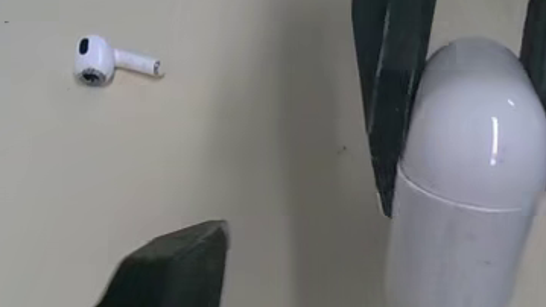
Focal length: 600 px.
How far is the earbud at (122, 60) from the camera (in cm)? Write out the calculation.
True span ≈ 2.7 cm
Edge pixels: (75, 60), (158, 60)
Apparent span = 158 − 75 = 83 px
Distance = focal length × true span ÷ apparent span = 600 × 2.7 ÷ 83 = 19.5 cm
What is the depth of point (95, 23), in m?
0.22
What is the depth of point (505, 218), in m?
0.08
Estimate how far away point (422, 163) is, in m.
0.09
